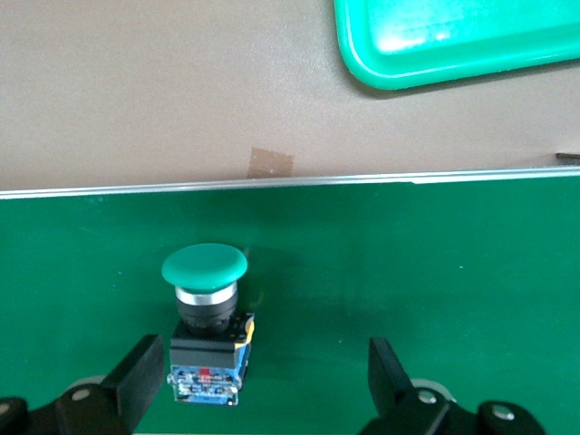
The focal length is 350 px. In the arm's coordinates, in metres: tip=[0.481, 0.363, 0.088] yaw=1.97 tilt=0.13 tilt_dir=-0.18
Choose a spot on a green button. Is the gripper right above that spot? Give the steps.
Green button: at (204, 267)
Where the gripper would land: (275, 318)
Offset right in the picture ~ -0.030 m
Offset up in the picture ~ 0.037 m
Picture right, in the arm's axes = (cos(yaw), sin(yaw)) = (cos(1.97), sin(1.97)) = (-0.389, 0.921)
Picture up, in the arm's axes = (-sin(yaw), cos(yaw)) = (-0.921, -0.389)
Move = offset right * picture right + offset up * picture up = -0.030 * (-0.389, 0.921) + 0.037 * (-0.921, -0.389) = (-0.022, -0.042) m
New position = tip + move = (0.481, 0.363) + (-0.022, -0.042) = (0.459, 0.321) m
Length of the move = sqrt((-0.022)**2 + (-0.042)**2) = 0.047 m
Lined up (within 0.02 m)? 0.047 >= 0.02, so no
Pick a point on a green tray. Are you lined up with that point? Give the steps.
Green tray: at (400, 44)
Where the gripper would land: (275, 318)
Offset right in the picture ~ 0.073 m
Offset up in the picture ~ 0.150 m
Picture right, in the arm's axes = (cos(yaw), sin(yaw)) = (cos(1.97), sin(1.97)) = (-0.389, 0.921)
Picture up, in the arm's axes = (-sin(yaw), cos(yaw)) = (-0.921, -0.389)
Move = offset right * picture right + offset up * picture up = 0.073 * (-0.389, 0.921) + 0.150 * (-0.921, -0.389) = (-0.167, 0.009) m
New position = tip + move = (0.481, 0.363) + (-0.167, 0.009) = (0.314, 0.372) m
Length of the move = sqrt((-0.167)**2 + 0.009**2) = 0.167 m
Lined up (within 0.02 m)? 0.167 >= 0.02, so no
